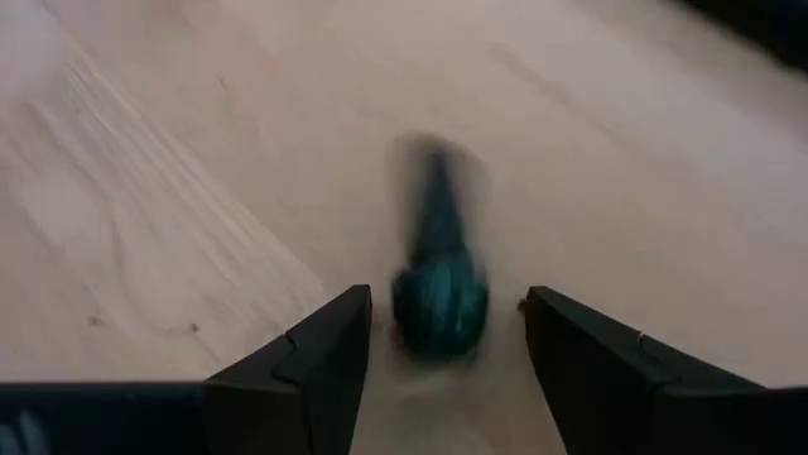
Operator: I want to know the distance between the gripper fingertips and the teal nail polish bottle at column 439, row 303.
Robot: Around 0.4 centimeters, I'd say.
